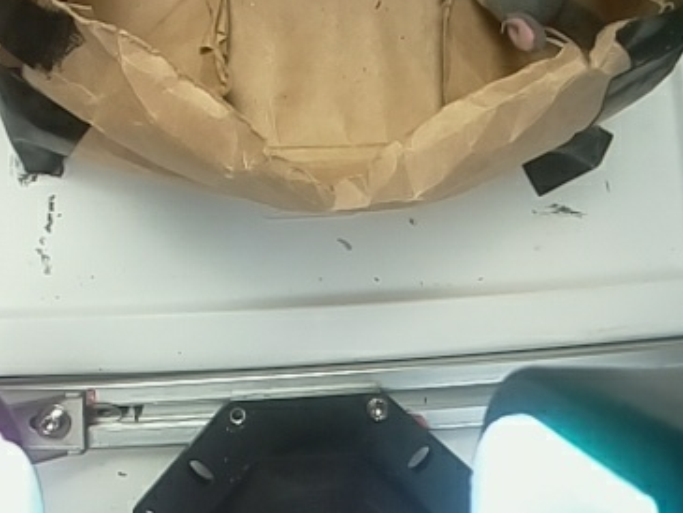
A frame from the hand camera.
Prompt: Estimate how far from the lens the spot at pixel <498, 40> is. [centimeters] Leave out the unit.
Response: 28.4

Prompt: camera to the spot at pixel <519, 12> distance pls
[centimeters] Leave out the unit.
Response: 26.6

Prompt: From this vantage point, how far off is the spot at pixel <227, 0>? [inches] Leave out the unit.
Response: 10.7

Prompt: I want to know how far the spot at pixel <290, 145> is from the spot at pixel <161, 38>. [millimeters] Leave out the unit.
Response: 77

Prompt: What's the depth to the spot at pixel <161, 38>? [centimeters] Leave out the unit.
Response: 26.7

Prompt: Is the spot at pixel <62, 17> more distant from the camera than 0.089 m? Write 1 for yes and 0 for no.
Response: 1

